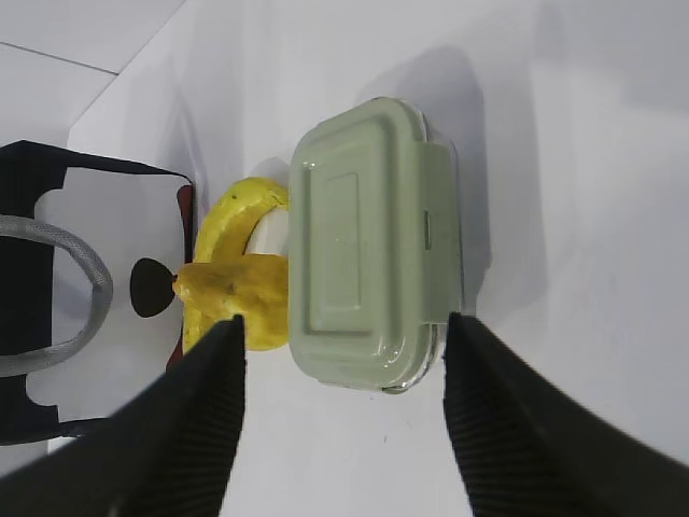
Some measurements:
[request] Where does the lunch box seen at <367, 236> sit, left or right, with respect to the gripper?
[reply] right
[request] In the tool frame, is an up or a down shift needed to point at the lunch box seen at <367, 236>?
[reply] down
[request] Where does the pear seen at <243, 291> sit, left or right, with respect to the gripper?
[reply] left
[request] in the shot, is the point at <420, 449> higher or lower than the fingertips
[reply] lower
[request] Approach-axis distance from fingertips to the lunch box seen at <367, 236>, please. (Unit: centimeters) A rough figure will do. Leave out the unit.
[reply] 13
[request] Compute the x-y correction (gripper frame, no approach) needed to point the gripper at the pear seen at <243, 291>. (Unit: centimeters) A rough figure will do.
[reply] 6 left and 10 down
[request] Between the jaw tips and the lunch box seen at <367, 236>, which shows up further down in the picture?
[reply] the jaw tips
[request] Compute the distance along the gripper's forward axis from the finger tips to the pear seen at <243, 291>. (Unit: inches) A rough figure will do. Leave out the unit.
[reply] 8
